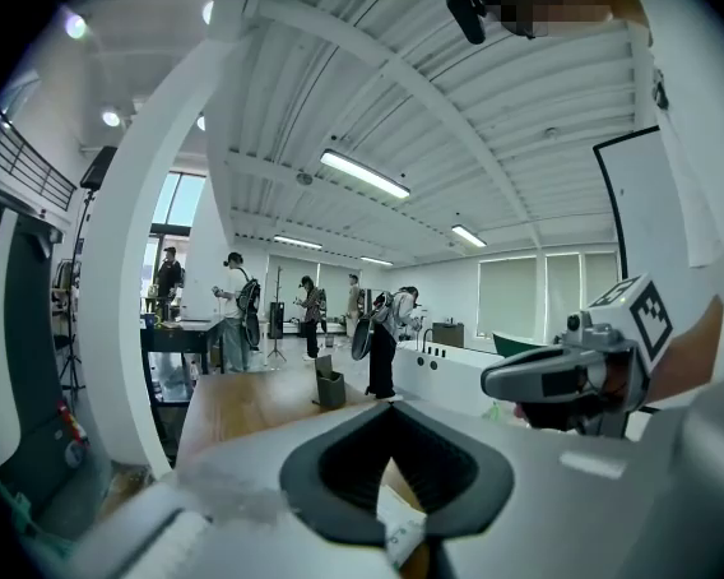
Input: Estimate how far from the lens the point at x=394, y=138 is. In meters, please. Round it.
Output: 1.80 m
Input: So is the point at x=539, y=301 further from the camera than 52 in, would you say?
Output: yep
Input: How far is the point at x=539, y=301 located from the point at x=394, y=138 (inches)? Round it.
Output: 166 in
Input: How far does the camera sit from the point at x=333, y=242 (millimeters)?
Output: 4997 mm
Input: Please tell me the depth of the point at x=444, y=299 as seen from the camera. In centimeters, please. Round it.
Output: 483 cm
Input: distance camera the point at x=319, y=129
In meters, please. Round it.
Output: 1.79 m
